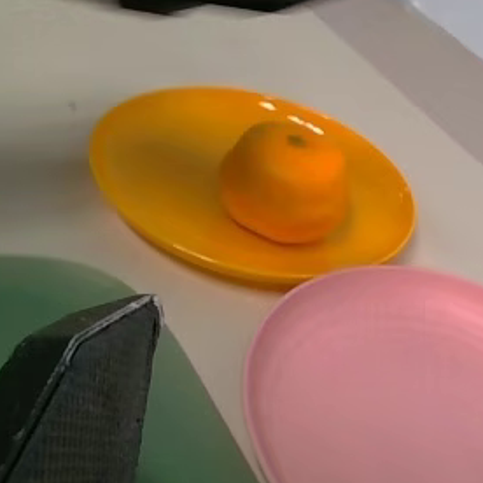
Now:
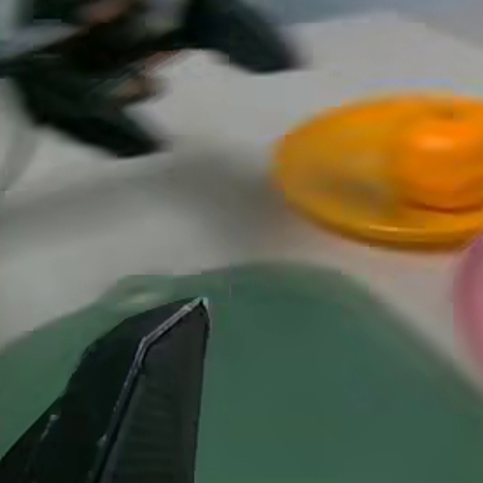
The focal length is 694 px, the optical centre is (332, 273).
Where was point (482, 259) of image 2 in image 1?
[294, 313]
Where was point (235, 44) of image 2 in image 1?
moved
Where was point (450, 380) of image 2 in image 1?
[220, 456]
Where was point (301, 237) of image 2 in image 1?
[101, 234]
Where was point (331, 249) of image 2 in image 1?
[131, 258]
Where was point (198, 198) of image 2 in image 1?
out of view
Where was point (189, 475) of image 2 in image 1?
on the gripper
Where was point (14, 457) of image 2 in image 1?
on the gripper
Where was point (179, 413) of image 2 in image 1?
on the gripper
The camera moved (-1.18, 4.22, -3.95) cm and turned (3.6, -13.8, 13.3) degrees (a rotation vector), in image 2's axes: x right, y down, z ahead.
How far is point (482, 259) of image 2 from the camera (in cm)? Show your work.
In image 1: (294, 313)
Lens distortion: small
Without the rotation = (294, 313) rotated by (-3.6, 13.8, -13.3) degrees = (477, 346)
Shift in y = 346 - 259 = 87 px
Pixels from centre = 346 - 273 = 73 px
Depth = (focal length * move down - pixels from centre * move ahead) / shift = (694 * 4.22 - 73 * (-3.95)) / 87 = (2928.68 - (-288.35)) / 87 = 3217.03 / 87 = 37.0 cm
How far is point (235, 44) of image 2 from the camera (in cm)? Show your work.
In image 1: it moved, so can't triangulate
Depth by eye: about 32.0 cm
